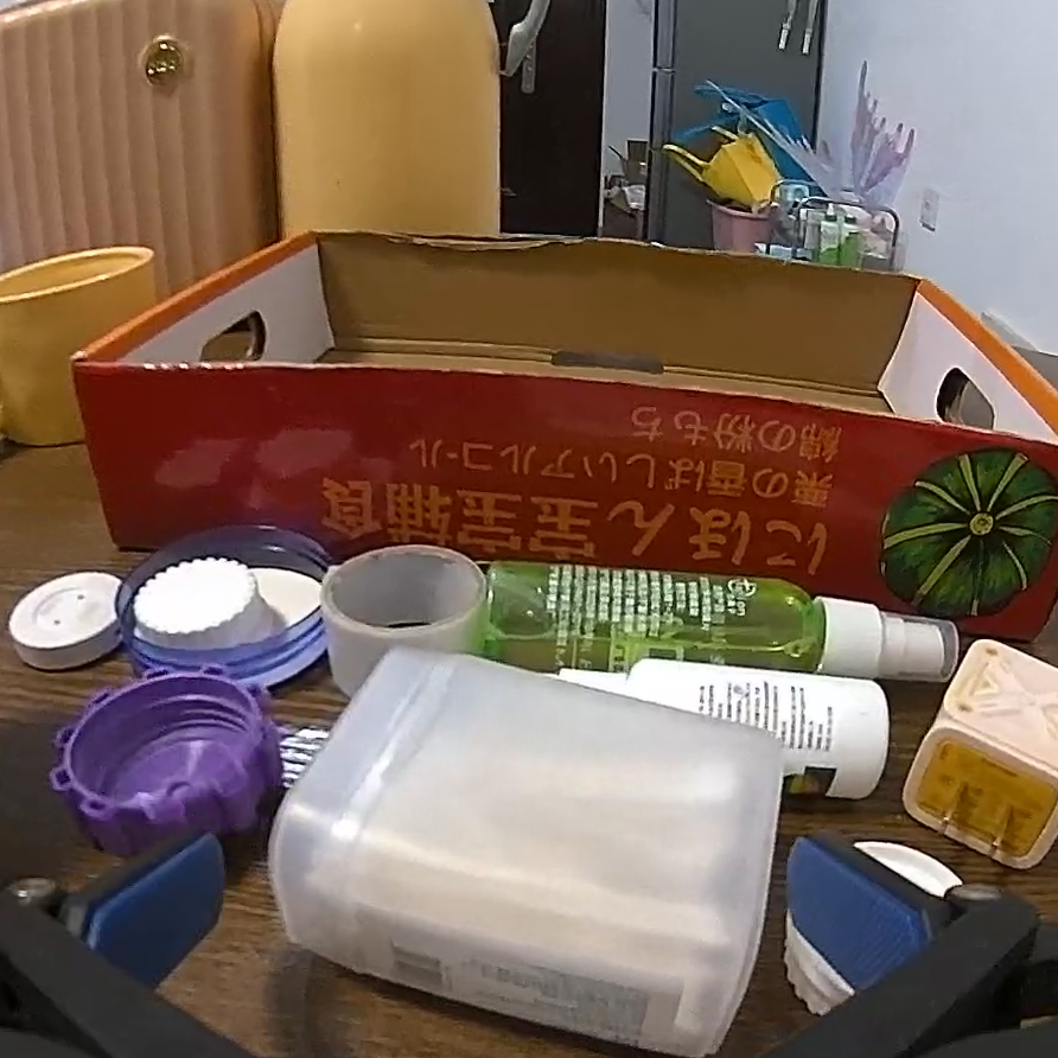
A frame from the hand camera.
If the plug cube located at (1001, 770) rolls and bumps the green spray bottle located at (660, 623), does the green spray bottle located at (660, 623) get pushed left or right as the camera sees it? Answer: left
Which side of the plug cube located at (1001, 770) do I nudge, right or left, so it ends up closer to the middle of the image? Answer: right
